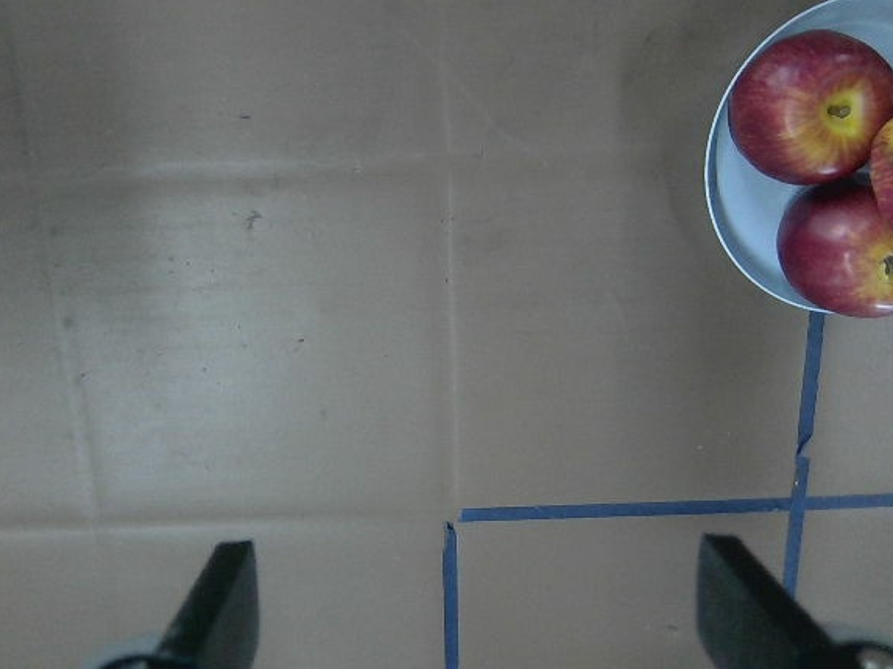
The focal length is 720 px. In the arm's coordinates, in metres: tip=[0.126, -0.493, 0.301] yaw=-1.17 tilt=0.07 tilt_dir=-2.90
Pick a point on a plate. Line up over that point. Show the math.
Plate: pixel (731, 219)
Where the gripper would land: (444, 302)
Offset right in the picture ≈ 0.175 m
Offset up in the picture ≈ 0.050 m
Picture right, in the arm's axes = (cos(yaw), sin(yaw)) = (cos(-1.17), sin(-1.17)) = (0.390, -0.921)
Picture up, in the arm's axes = (-sin(yaw), cos(yaw)) = (0.921, 0.390)
Move = offset right × picture right + offset up × picture up = 0.175 × (0.390, -0.921) + 0.050 × (0.921, 0.390) = (0.114, -0.142) m
New position = tip + move = (0.126, -0.493) + (0.114, -0.142) = (0.240, -0.635) m
Distance to move = √(0.114² + (-0.142)²) = 0.182 m
Already lined up (within 0.02 m)? 0.182 ≥ 0.02, so no
